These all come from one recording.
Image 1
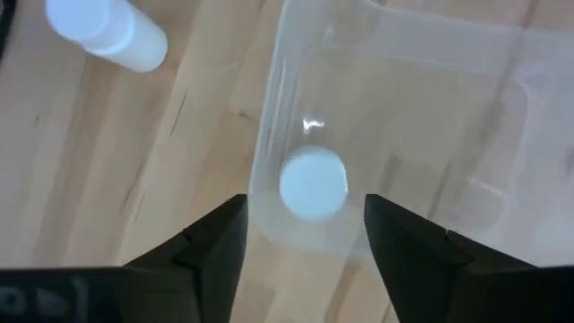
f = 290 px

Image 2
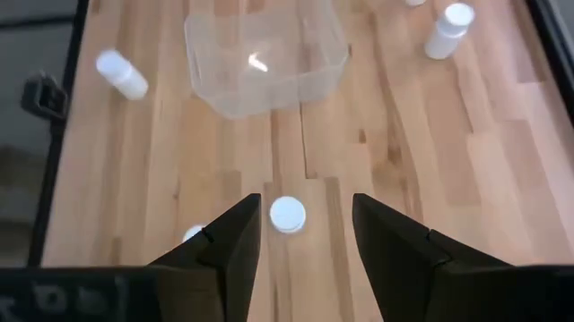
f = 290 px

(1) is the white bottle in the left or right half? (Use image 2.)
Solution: right
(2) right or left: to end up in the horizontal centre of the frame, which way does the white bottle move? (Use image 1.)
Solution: right
